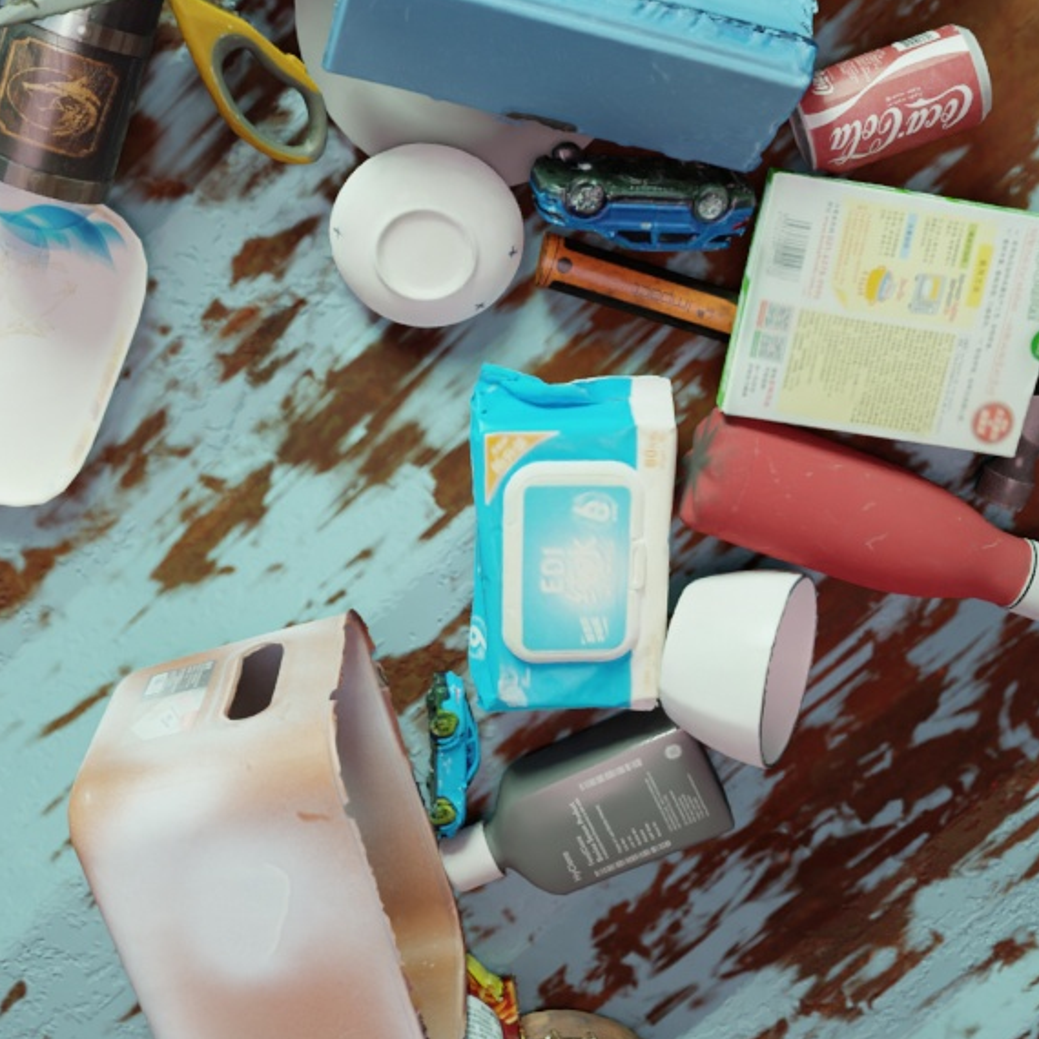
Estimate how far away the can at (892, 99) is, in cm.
87.4
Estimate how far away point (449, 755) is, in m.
0.990
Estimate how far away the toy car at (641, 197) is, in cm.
87.9
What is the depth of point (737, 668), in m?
0.931
